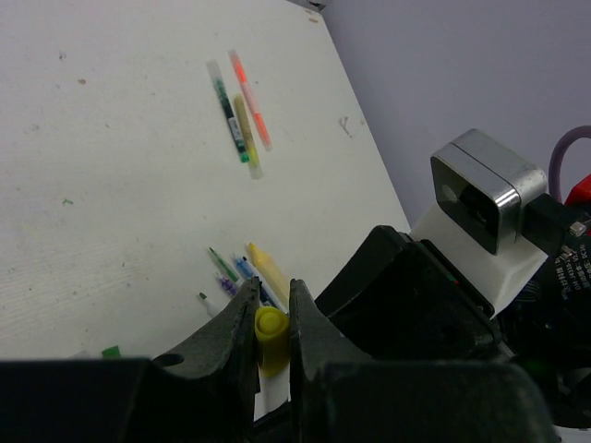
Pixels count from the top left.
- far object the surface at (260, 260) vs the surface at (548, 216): the surface at (260, 260)
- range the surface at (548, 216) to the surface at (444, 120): 627 millimetres
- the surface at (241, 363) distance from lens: 77 millimetres
